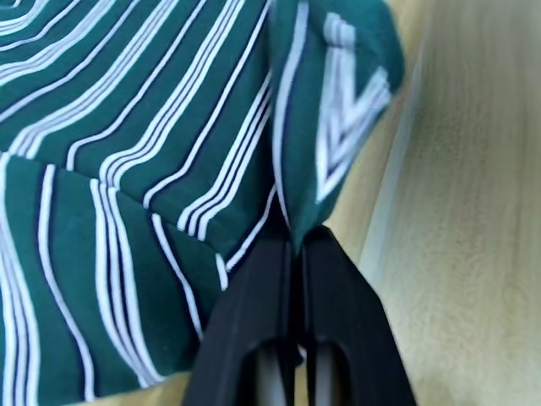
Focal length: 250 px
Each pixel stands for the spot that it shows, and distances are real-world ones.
d(pixel (58, 220), pixel (87, 284)) - 1.4 in
pixel (58, 220) z-depth - 4.7 in
range pixel (64, 243) to pixel (29, 337) - 1.7 in
distance camera to pixel (87, 284) - 4.4 in
